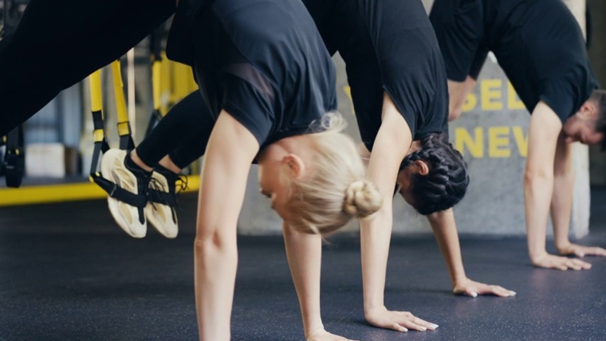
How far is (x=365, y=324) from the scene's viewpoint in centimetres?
265

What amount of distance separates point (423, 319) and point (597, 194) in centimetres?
674

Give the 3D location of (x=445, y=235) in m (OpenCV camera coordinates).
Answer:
(0.47, 0.21, 2.99)

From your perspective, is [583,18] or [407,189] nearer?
[407,189]

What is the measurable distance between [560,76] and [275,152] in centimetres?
219

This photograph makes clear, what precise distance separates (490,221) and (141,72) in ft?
24.4

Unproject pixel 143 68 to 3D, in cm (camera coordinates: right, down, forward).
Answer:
(-207, -133, 1154)

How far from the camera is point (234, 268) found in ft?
5.96

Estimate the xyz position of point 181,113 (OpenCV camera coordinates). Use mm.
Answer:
(-408, -191, 2984)

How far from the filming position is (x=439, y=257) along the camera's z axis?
167 inches

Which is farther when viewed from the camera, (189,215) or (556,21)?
(189,215)

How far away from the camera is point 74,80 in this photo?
7.18 ft

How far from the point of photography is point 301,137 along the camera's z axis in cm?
185

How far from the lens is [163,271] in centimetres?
394

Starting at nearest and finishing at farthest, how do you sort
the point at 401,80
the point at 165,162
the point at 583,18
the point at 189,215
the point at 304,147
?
1. the point at 304,147
2. the point at 401,80
3. the point at 165,162
4. the point at 583,18
5. the point at 189,215

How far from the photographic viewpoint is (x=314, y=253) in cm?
217

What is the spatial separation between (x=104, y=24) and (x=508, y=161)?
11.2 ft

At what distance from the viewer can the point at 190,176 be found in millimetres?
13097

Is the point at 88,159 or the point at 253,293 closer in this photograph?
the point at 253,293

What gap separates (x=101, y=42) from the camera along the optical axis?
2.09m

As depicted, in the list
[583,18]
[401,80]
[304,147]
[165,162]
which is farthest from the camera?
[583,18]

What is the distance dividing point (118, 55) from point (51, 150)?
8.93 metres

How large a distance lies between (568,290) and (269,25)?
74.2 inches
